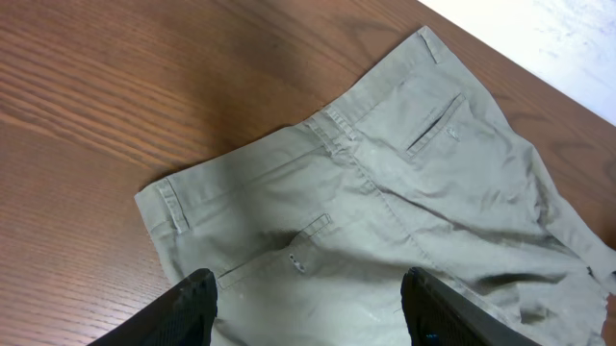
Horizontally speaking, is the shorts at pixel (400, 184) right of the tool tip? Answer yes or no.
yes
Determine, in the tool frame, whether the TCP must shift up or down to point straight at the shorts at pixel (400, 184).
down
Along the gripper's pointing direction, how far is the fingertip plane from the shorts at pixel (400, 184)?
roughly 26.9 centimetres
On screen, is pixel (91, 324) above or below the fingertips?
below
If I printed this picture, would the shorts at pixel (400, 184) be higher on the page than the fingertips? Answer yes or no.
yes
